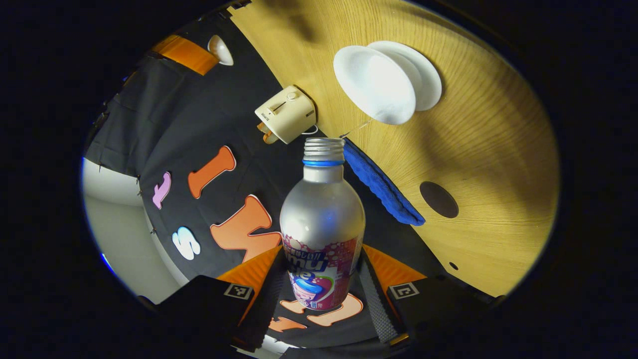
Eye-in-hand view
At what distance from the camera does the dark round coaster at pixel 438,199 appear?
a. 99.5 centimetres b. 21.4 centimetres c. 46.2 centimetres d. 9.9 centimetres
b.
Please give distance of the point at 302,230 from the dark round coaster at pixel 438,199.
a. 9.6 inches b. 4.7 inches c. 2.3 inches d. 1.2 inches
a.
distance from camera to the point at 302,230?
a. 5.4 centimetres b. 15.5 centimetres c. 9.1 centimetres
c.
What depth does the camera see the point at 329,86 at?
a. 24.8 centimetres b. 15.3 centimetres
a.
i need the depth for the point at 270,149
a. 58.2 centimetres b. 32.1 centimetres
a.
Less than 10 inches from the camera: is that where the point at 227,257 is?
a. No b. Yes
a.
